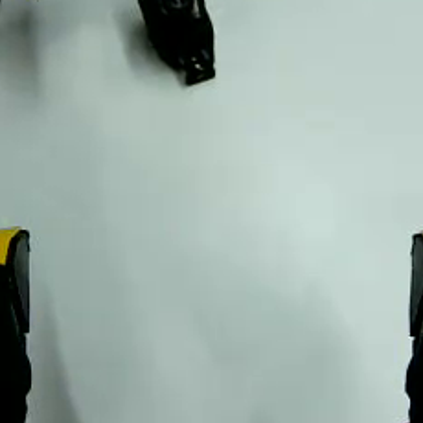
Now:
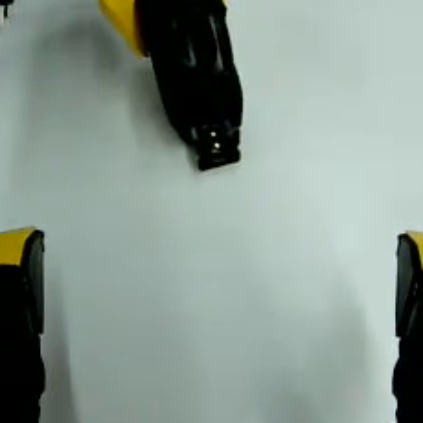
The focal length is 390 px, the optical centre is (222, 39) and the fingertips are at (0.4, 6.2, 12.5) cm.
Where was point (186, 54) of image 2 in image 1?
[173, 0]
